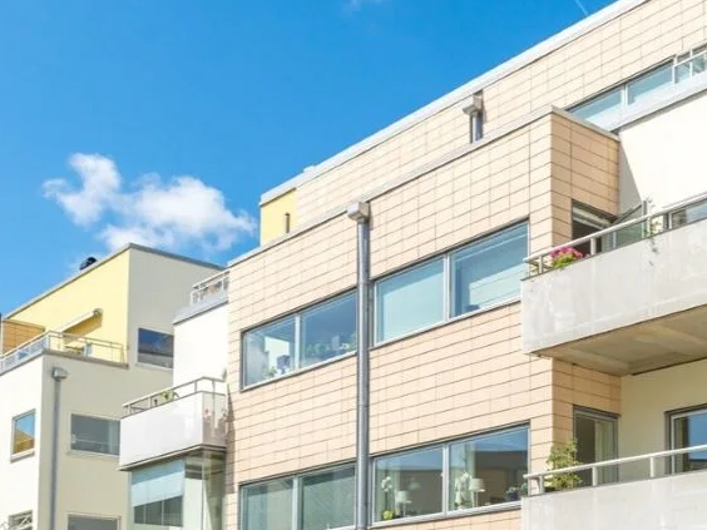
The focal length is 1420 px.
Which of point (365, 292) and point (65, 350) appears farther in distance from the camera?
point (65, 350)

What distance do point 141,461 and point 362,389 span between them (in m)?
7.32

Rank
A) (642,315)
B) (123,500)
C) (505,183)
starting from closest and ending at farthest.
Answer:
(642,315)
(505,183)
(123,500)

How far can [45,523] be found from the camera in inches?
1451

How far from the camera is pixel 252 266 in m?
27.9

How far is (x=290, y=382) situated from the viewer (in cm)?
2601

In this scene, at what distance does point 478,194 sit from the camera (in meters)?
22.1

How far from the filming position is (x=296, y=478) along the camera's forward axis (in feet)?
83.5

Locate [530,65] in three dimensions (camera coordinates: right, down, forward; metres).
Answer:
(3.32, -3.73, 26.57)

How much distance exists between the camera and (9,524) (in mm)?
38533

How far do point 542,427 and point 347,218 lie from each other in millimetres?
6657

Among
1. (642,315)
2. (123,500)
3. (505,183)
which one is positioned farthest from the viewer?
(123,500)

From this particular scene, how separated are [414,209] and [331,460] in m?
4.56

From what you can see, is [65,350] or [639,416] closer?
[639,416]

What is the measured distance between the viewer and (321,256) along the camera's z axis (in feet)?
84.6

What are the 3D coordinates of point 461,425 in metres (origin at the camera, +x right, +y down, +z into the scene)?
(1.64, 2.43, 21.48)

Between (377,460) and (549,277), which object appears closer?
(549,277)

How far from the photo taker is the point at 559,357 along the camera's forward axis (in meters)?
19.8

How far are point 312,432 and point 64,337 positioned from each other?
16.8m

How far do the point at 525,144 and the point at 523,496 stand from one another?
5.22m

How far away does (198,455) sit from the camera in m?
27.9

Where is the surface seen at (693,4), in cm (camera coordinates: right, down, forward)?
(563, -431, 2339)

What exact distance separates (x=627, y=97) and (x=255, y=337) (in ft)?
27.9
